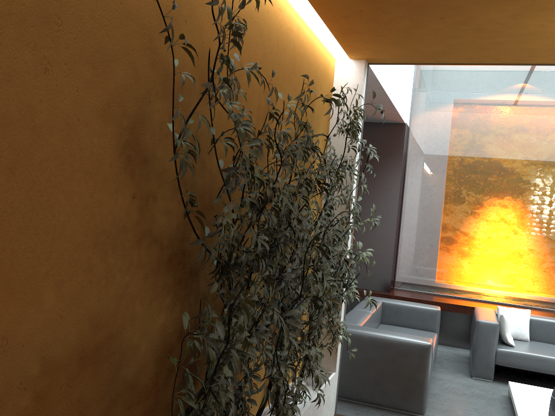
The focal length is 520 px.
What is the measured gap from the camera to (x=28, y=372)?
149cm

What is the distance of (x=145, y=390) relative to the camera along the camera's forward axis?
2.07 metres

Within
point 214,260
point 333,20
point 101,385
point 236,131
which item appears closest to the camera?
point 101,385

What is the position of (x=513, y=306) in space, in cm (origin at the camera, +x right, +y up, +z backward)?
(328, -137, -722)

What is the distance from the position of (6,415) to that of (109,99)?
978 millimetres

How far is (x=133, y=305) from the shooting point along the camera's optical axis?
1.94 metres

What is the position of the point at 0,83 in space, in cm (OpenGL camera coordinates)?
(-69, 31, -131)

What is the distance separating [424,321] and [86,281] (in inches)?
206

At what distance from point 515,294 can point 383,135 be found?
114 inches

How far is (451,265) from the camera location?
296 inches

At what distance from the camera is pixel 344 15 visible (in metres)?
3.33

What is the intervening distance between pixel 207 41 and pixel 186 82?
10.2 inches

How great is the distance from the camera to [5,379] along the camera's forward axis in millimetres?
1412

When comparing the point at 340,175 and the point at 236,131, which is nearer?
the point at 236,131

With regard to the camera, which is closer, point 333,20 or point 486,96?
point 333,20

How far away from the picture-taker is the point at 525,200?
283 inches

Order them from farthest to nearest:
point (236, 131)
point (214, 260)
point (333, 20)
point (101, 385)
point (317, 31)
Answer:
point (317, 31) → point (333, 20) → point (236, 131) → point (214, 260) → point (101, 385)

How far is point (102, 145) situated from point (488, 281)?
6.79 meters

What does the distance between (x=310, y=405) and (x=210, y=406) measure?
68.8 inches

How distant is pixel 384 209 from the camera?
24.2ft

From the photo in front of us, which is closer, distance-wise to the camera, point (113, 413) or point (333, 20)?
point (113, 413)

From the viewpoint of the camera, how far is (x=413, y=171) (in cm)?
771

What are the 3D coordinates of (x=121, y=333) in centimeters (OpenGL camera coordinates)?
(-56, -45, -189)
